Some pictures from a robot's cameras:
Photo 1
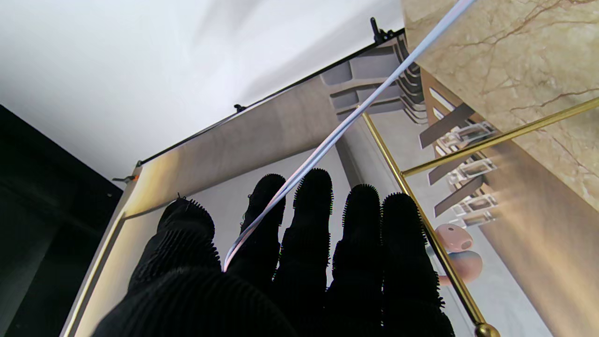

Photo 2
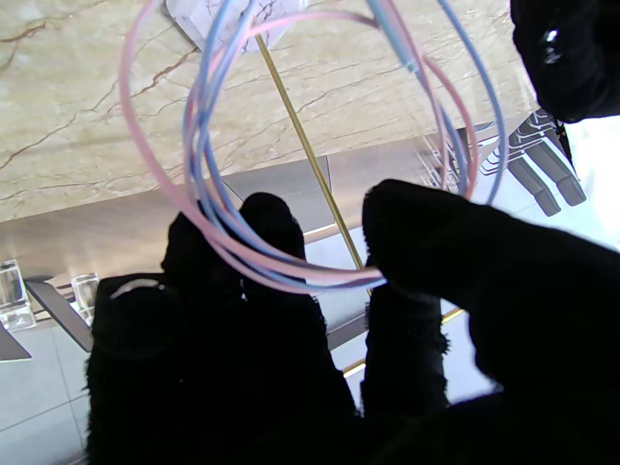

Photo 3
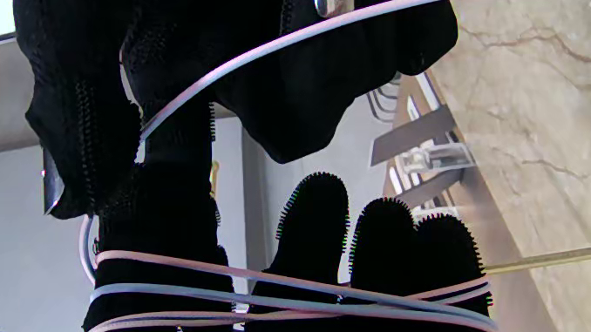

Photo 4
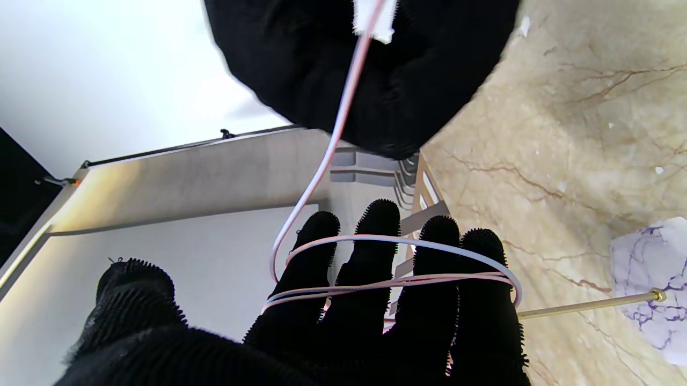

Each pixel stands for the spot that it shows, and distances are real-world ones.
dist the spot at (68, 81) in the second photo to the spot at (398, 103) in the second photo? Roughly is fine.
roughly 42 centimeters
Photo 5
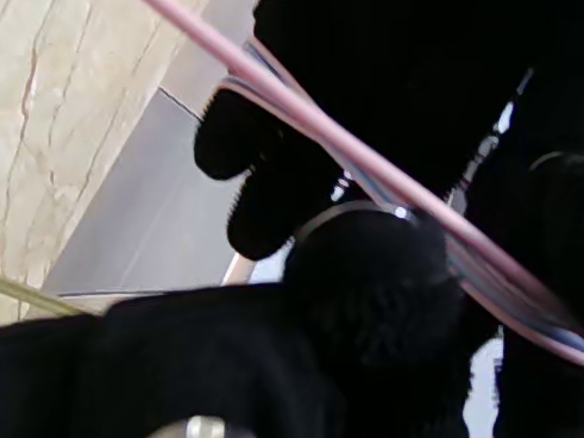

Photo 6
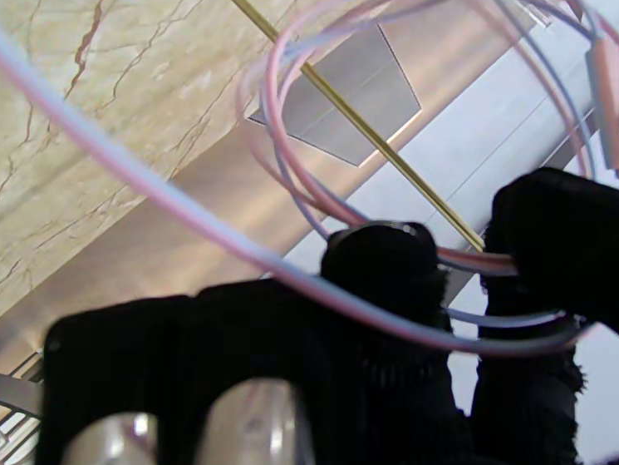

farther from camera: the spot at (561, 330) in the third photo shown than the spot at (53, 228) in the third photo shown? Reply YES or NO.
NO.
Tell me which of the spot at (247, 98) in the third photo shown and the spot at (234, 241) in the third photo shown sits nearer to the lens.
The spot at (247, 98) in the third photo shown, by the look of it.
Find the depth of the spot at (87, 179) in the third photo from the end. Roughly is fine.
That's 101 centimeters.
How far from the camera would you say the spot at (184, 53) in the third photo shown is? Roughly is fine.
Roughly 14 centimeters from the viewpoint.
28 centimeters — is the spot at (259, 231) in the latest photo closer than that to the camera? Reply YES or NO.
NO.
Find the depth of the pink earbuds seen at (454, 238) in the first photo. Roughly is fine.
Maybe 43 centimeters.
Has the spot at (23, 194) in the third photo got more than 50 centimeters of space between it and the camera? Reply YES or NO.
YES.
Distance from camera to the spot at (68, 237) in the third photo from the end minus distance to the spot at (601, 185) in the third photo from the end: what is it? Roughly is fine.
Looks like 57 centimeters.
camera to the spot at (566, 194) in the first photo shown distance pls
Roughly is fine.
That's 38 centimeters.
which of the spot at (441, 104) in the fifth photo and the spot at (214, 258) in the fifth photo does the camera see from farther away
The spot at (214, 258) in the fifth photo, I'd say.
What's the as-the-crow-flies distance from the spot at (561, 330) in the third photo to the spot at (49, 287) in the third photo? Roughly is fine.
Close to 60 centimeters.
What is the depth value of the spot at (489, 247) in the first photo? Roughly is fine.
About 40 centimeters.
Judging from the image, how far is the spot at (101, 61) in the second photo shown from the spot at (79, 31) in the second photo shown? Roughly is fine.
My estimate is 3 centimeters.
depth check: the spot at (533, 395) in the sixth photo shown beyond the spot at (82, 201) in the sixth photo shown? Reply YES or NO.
NO.
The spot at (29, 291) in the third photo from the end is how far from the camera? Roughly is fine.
That's 70 centimeters.
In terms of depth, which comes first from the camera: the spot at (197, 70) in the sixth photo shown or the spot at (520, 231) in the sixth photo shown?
The spot at (520, 231) in the sixth photo shown is closer.
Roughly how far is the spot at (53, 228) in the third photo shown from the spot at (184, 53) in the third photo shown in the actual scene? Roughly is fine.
64 centimeters
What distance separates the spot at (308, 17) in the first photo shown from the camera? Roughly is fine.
138 centimeters.
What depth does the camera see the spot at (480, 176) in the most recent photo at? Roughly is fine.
That's 56 centimeters.
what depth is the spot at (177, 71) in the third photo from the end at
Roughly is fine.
Roughly 147 centimeters.
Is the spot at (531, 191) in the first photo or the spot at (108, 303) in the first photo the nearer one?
Looks like the spot at (531, 191) in the first photo.
